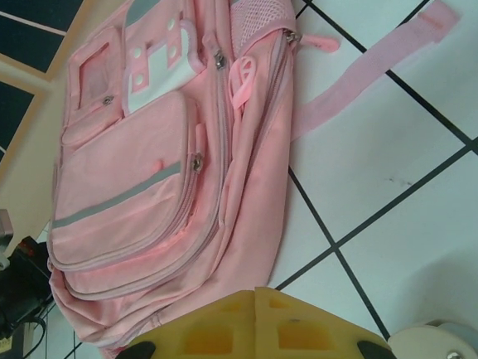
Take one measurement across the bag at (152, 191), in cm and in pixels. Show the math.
True span: about 35.7 cm
Edges: (64, 314), (290, 1)
Span in pixels = sqrt((290 - 64)^2 + (314 - 1)^2) = 386 px
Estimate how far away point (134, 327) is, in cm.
25.7
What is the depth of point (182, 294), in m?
0.238
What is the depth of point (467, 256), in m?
0.167
